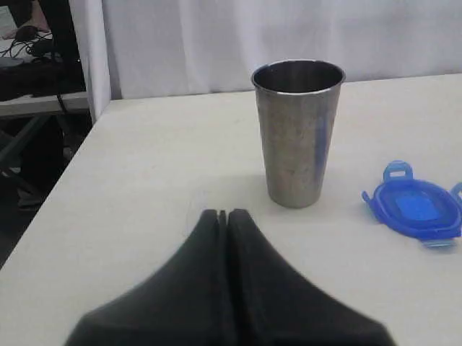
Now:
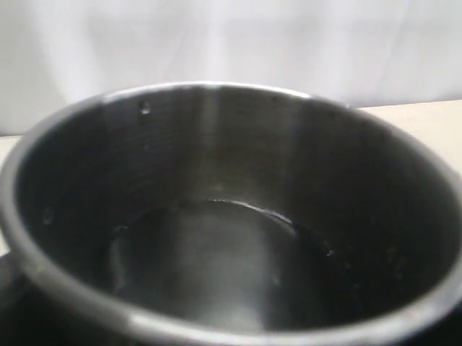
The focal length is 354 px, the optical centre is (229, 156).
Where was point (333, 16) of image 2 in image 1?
[423, 10]
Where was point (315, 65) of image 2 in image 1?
[410, 44]
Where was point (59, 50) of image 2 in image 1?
[249, 48]
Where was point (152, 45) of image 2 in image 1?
[297, 41]
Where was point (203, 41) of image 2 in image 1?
[327, 36]
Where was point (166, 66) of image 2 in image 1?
[304, 53]
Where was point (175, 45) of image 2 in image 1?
[310, 40]
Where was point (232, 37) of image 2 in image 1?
[346, 32]
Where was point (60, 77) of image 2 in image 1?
[248, 62]
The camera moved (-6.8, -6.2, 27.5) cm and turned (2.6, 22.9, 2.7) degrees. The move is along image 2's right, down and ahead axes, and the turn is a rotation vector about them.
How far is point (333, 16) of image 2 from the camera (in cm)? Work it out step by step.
Match in image 1: (423, 10)
Lens distortion: small
Corrected for the turn = (423, 10) rotated by (-2.6, -22.9, -2.7) degrees = (258, 39)
Shift in x = 258 - 333 = -75 px
Pixels from centre = 258 - 229 = 29 px
Depth = (focal length * move right - pixels from centre * move ahead) / shift = (354 * (-6.8) - 29 * 27.5) / (-75) = (-2407.2 - 797.5) / (-75) = -3204.7 / (-75) = 42.7 cm
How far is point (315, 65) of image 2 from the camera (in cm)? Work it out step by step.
Match in image 1: (410, 44)
Lens distortion: small
Corrected for the turn = (410, 44) rotated by (-2.6, -22.9, -2.7) degrees = (249, 68)
Shift in x = 249 - 315 = -66 px
Pixels from centre = 249 - 229 = 20 px
Depth = (focal length * move right - pixels from centre * move ahead) / shift = (354 * (-6.8) - 20 * 27.5) / (-66) = (-2407.2 - 550) / (-66) = -2957.2 / (-66) = 44.8 cm
